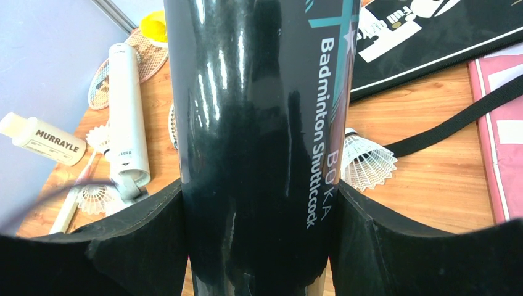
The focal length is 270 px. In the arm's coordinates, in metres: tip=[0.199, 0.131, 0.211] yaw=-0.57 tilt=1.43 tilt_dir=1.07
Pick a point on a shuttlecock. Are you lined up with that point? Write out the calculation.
Shuttlecock: at (369, 160)
Where the gripper would land, going straight down: (331, 243)
Error right in the picture ≈ 0.062 m
Error up in the picture ≈ 0.088 m
Picture right, in the arm's axes = (cos(yaw), sin(yaw)) = (cos(-0.57), sin(-0.57)) = (0.842, -0.540)
Picture up, in the arm's axes = (-sin(yaw), cos(yaw)) = (0.540, 0.842)
Move = error right · picture right + error up · picture up = 0.062 · (0.842, -0.540) + 0.088 · (0.540, 0.842) = (0.100, 0.041) m
Target = tip + move = (0.199, 0.131) + (0.100, 0.041) = (0.299, 0.172) m
Distance to move = √(0.100² + 0.041²) = 0.108 m
Lined up (within 0.02 m)? 0.108 ≥ 0.02, so no
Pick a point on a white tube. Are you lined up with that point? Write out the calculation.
White tube: at (127, 142)
Where the gripper would land, going straight down: (331, 243)
Error right in the picture ≈ -0.329 m
Error up in the picture ≈ 0.191 m
Picture right, in the arm's axes = (cos(yaw), sin(yaw)) = (cos(-0.57), sin(-0.57)) = (0.842, -0.540)
Picture up, in the arm's axes = (-sin(yaw), cos(yaw)) = (0.540, 0.842)
Move = error right · picture right + error up · picture up = -0.329 · (0.842, -0.540) + 0.191 · (0.540, 0.842) = (-0.174, 0.338) m
Target = tip + move = (0.199, 0.131) + (-0.174, 0.338) = (0.025, 0.469) m
Distance to move = √((-0.174)² + 0.338²) = 0.380 m
Lined up (within 0.02 m)? 0.380 ≥ 0.02, so no
